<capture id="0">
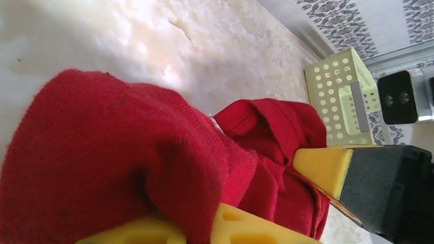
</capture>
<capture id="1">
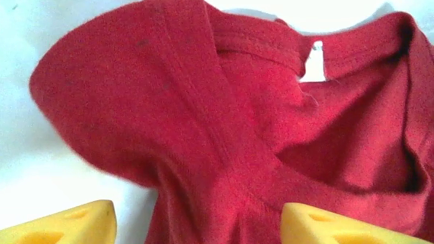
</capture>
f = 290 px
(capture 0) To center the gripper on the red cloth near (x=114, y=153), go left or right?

left

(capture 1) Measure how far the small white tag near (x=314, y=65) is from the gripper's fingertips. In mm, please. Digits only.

118

